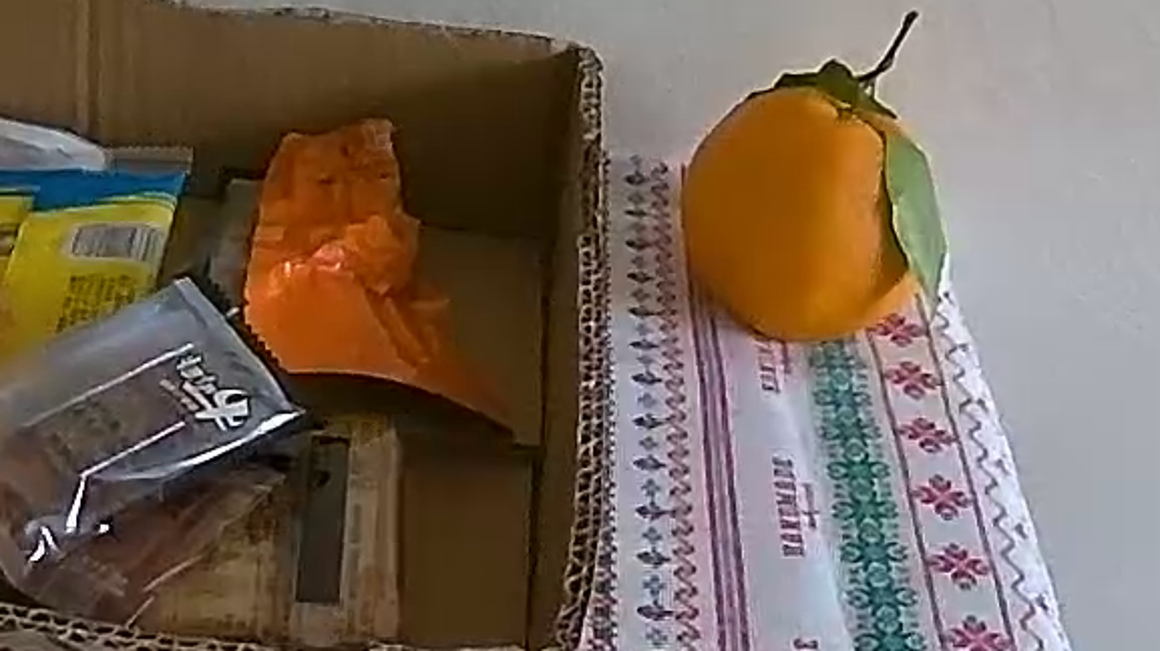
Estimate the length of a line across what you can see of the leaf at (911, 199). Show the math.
Physical span ≈ 5.3 cm
Edge pixels: (898, 130), (931, 298)
Span in pixels = √((931 - 898)² + (298 - 130)²) = 171 px
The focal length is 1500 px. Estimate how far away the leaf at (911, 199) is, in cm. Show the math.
Distance from the camera = focal length · physical span / span in pixels = 1500 · 5.3 / 171 = 46.5 cm
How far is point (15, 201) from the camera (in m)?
0.43
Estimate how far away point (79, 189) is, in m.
0.43
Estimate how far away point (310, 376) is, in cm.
38.4
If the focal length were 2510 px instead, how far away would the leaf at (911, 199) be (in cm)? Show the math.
Distance from the camera = focal length · physical span / span in pixels = 2510 · 5.3 / 171 = 77.8 cm
